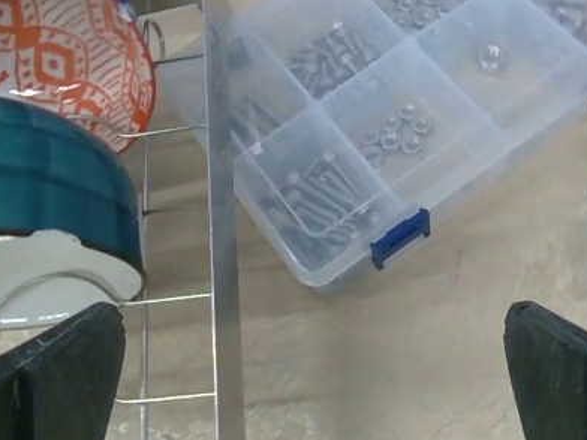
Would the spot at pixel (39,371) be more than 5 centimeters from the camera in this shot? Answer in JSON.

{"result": true}

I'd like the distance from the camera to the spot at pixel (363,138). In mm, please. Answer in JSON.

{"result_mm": 279}

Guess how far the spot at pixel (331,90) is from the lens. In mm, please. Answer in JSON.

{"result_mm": 295}

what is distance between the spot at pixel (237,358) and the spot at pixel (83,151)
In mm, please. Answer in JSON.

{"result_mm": 116}

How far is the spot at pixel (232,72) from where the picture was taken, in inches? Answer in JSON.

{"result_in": 12.2}

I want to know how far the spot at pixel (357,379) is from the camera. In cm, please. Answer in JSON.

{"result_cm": 27.5}

